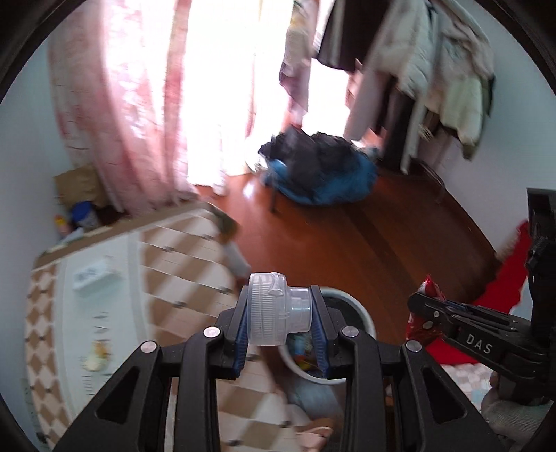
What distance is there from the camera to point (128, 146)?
0.667 metres

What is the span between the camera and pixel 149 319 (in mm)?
280

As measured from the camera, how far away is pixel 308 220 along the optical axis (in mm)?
1051

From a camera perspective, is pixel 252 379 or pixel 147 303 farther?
pixel 147 303

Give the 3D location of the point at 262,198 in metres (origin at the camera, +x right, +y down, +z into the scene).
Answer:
(-0.093, -0.198, 1.121)

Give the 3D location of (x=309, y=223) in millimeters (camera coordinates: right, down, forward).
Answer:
(143, -61, 1040)

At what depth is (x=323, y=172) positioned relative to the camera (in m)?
0.941

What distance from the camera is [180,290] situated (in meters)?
0.321

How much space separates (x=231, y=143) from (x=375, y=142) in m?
0.994

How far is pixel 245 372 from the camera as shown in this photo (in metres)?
0.255

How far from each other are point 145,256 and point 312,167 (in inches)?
30.61

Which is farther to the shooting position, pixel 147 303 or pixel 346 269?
pixel 346 269

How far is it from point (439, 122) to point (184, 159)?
1.392m

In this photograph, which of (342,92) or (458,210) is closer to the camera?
(342,92)

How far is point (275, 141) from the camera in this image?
3.517 feet

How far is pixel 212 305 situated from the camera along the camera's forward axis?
0.313 metres

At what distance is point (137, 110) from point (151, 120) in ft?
0.329
